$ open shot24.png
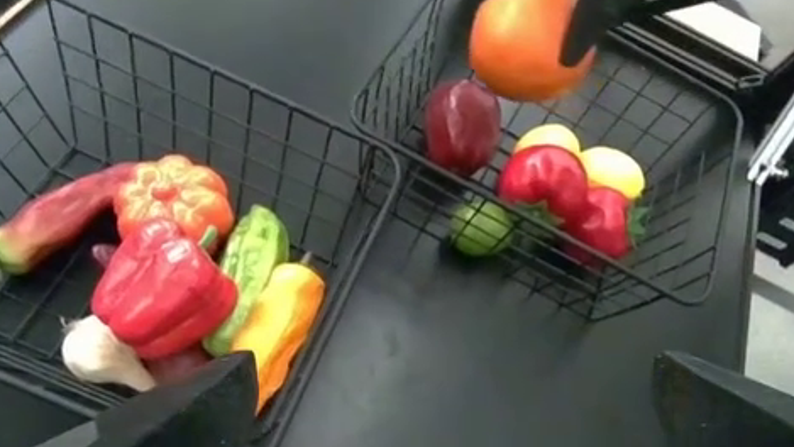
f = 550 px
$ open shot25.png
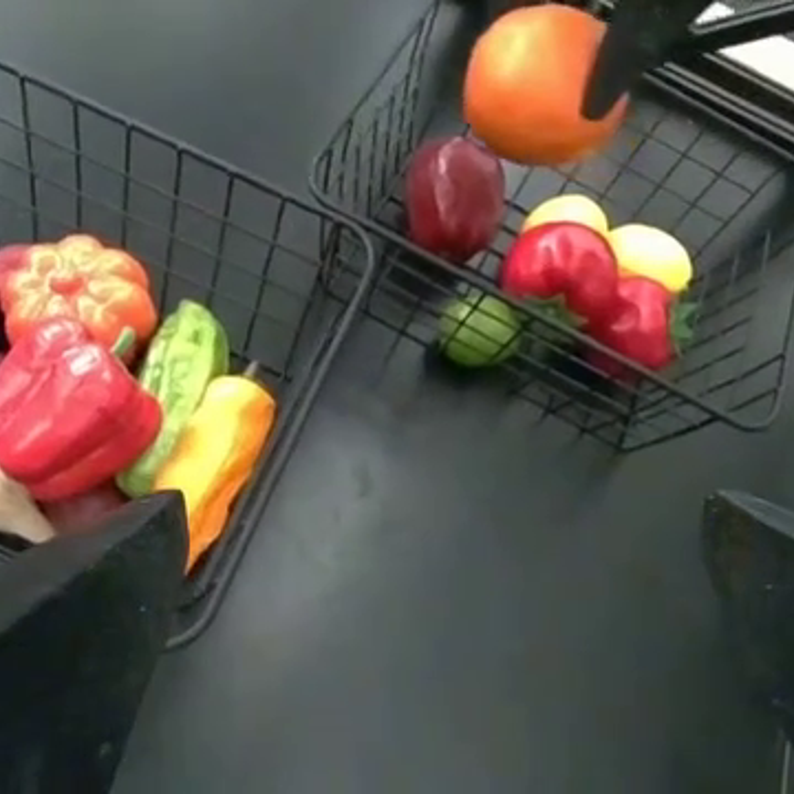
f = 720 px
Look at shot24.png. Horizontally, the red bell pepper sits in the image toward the left.
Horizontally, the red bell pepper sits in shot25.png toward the left.
